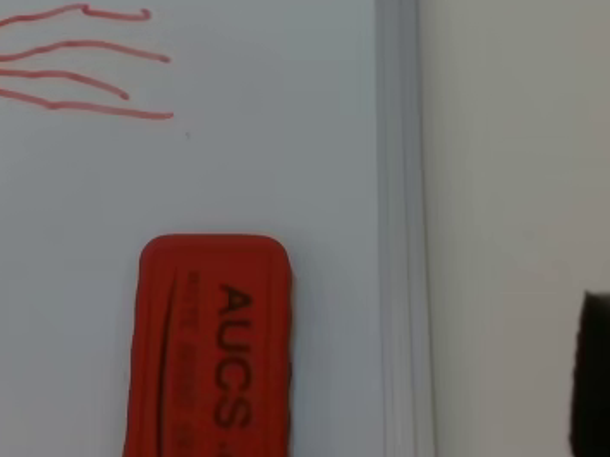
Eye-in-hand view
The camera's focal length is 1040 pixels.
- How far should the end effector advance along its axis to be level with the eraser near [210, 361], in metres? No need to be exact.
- Around 0.21 metres to go.
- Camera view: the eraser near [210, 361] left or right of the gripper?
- Right, that's it.
